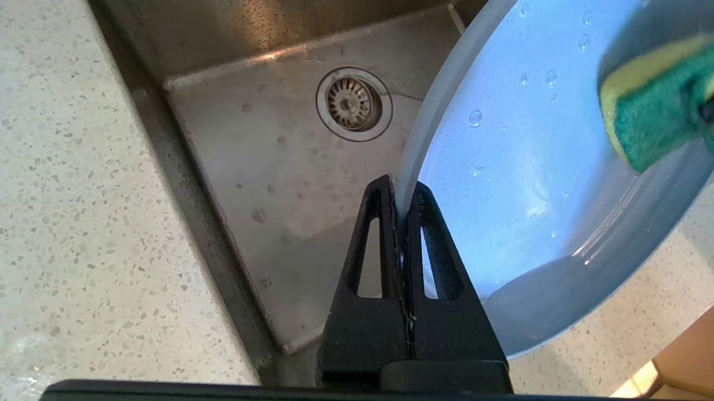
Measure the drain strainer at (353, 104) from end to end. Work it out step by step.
Actual size ~ 11.8 cm
Edges: (316, 104), (391, 104)
Size in the image = 391 - 316 = 75 px
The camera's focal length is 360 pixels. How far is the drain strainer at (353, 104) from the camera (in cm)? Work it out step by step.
Depth = focal length * actual size / size in the image = 360 * 11.8 / 75 = 56.6 cm
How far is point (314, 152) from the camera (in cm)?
51.3
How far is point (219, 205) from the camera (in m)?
0.459
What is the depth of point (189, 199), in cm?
31.5
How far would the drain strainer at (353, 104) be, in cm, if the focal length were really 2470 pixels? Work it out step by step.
Depth = focal length * actual size / size in the image = 2470 * 11.8 / 75 = 388.6 cm
